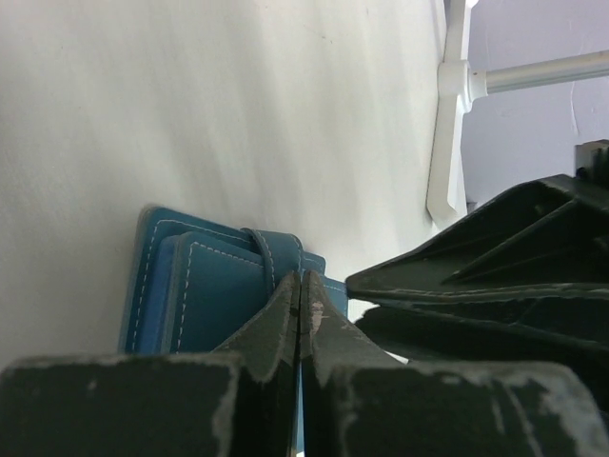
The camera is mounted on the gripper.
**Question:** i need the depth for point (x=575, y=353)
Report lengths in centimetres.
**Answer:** 11.7 centimetres

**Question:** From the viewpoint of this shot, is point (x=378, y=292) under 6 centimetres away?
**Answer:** no

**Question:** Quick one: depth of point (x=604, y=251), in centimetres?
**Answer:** 12.0 centimetres

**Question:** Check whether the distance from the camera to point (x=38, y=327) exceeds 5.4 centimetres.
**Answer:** yes

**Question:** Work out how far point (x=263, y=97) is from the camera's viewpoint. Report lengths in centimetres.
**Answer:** 16.8 centimetres

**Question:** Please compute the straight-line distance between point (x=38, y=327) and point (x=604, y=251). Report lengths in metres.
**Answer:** 0.152 metres

